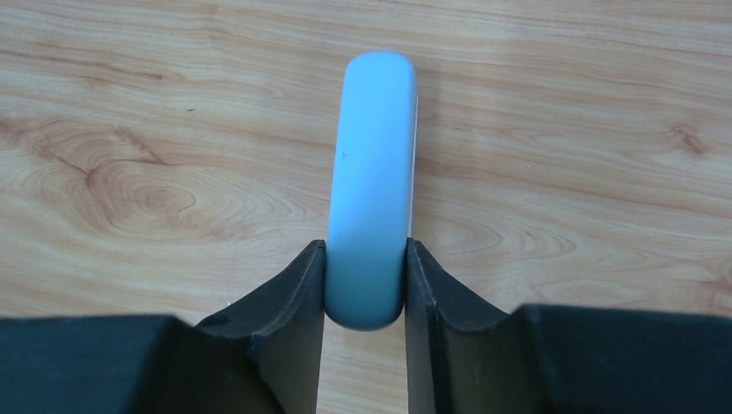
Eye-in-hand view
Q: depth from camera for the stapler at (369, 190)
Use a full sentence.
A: The camera is separated from the stapler at (369, 190) by 128 mm.
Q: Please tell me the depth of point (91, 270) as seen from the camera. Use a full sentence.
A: Measured from the camera, point (91, 270) is 193 mm away.
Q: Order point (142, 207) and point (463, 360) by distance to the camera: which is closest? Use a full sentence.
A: Comparing how far point (142, 207) and point (463, 360) are from the camera, the nearer is point (463, 360).
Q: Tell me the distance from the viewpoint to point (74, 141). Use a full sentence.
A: Measured from the camera, point (74, 141) is 195 mm away.
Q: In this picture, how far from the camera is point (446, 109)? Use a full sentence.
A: From the lens, point (446, 109) is about 173 mm away.
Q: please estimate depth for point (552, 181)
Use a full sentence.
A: In this image, the depth of point (552, 181) is roughly 167 mm.
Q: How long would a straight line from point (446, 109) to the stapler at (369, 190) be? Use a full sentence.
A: The real-world distance between point (446, 109) and the stapler at (369, 190) is approximately 70 mm.
